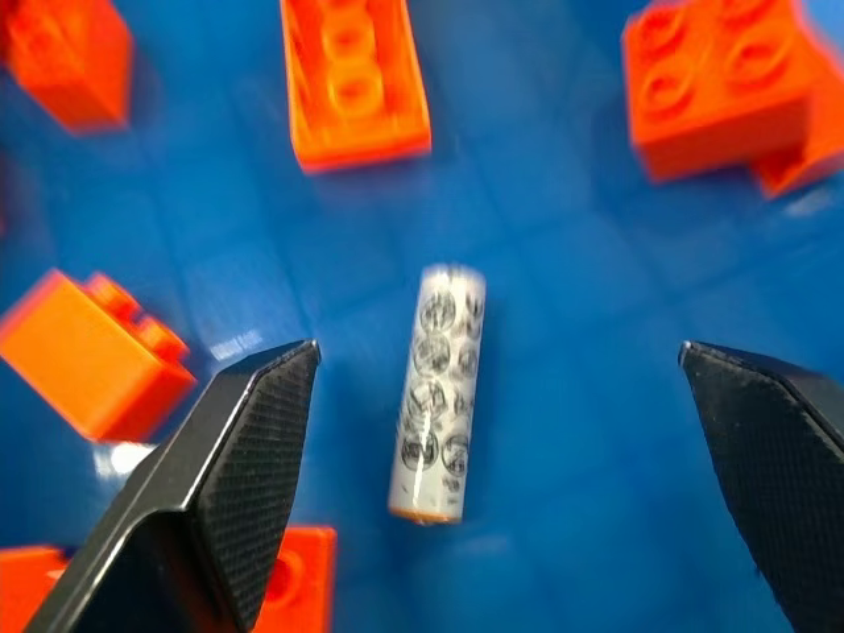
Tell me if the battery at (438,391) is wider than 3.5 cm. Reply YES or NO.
NO
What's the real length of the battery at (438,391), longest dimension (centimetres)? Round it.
5 cm
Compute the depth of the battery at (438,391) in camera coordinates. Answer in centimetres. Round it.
10 cm
